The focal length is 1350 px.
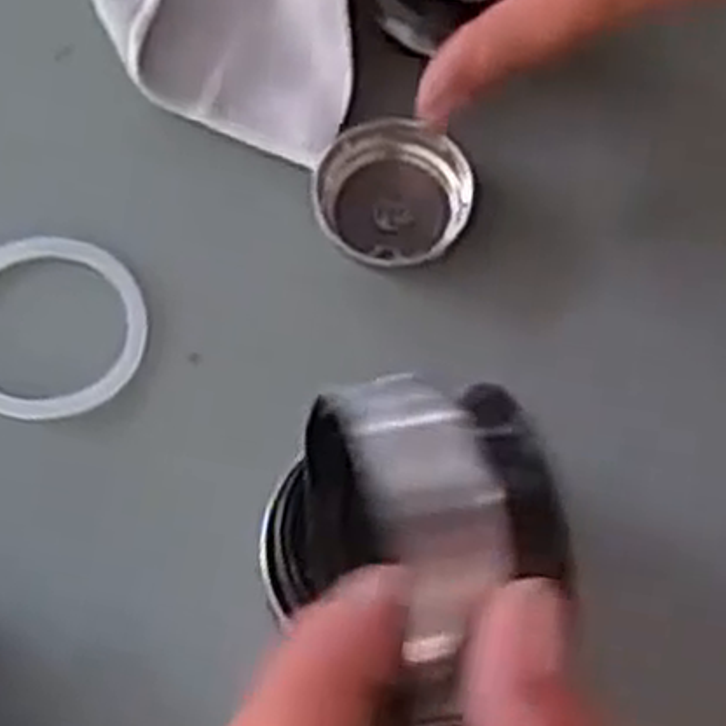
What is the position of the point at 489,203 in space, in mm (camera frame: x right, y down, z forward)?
(37, -46, 404)

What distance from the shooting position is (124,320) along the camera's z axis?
1.287 feet

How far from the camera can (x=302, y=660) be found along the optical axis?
0.702ft

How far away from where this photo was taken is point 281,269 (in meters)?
0.398

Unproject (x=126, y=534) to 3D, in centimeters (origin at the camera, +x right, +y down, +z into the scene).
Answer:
(-6.7, 4.8, 37.6)

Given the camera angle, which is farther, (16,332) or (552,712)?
(16,332)

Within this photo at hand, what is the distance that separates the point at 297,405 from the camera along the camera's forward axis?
0.391m

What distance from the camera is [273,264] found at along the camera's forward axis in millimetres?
399

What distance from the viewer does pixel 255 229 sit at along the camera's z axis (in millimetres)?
401

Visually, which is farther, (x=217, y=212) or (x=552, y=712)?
(x=217, y=212)

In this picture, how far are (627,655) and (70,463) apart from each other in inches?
6.51

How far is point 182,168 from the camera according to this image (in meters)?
0.408

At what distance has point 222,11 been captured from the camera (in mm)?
427

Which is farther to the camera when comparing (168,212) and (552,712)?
(168,212)

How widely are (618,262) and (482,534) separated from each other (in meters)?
0.182

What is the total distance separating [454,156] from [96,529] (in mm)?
148

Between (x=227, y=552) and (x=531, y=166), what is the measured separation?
0.144m

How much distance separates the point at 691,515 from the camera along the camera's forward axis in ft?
1.267

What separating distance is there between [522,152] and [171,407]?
127mm

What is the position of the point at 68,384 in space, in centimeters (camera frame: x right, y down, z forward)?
(-8.4, 0.6, 38.6)

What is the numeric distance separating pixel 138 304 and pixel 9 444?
2.17 inches
